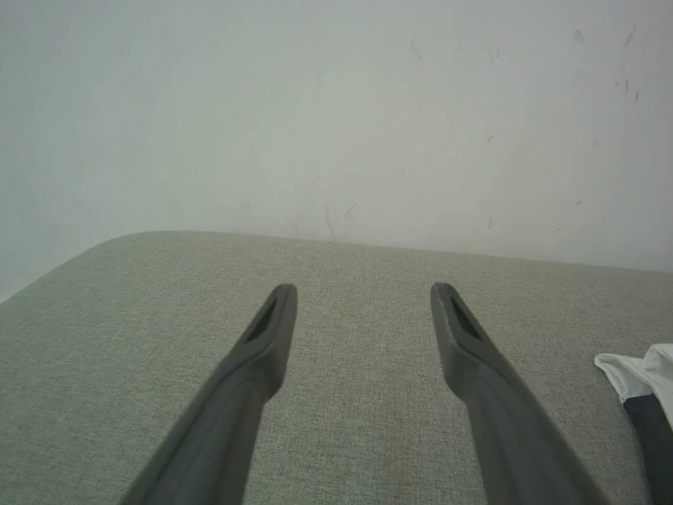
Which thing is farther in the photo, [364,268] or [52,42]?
[52,42]

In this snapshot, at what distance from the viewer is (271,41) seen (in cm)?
46.1

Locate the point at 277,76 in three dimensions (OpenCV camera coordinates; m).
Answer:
(-0.081, -0.244, 0.482)

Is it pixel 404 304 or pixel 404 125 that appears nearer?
pixel 404 304

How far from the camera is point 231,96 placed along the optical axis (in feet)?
1.67

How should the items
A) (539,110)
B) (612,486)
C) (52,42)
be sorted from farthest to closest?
1. (52,42)
2. (539,110)
3. (612,486)

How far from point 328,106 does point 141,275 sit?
31.7 centimetres

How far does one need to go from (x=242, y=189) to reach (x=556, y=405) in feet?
1.70

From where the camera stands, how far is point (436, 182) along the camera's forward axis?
509 mm

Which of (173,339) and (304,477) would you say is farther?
(173,339)

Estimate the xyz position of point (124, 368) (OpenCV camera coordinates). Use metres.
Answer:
(-0.146, 0.080, 0.255)

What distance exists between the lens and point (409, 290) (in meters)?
0.32

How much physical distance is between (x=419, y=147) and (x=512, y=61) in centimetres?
16.0

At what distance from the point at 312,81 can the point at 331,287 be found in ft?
1.00

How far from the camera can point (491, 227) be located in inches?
20.65

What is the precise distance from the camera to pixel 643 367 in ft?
0.69

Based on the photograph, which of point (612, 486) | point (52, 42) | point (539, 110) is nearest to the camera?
point (612, 486)

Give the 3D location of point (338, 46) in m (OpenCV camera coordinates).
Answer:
(0.002, -0.270, 0.446)

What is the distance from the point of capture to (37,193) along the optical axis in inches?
26.55

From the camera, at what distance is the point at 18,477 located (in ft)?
0.63

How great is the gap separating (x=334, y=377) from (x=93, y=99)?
0.59 metres

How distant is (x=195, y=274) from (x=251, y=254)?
2.55 inches

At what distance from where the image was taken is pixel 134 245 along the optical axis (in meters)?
0.45
